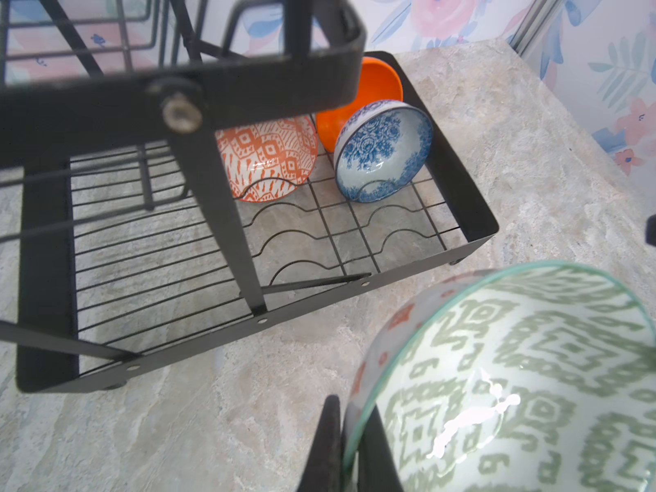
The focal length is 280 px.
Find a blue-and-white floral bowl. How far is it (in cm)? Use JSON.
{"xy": [382, 147], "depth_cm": 34.0}
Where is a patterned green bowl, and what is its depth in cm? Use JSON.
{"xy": [519, 395], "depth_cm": 12.5}
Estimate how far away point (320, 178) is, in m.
0.352
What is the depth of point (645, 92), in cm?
46.2
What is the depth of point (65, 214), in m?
0.260
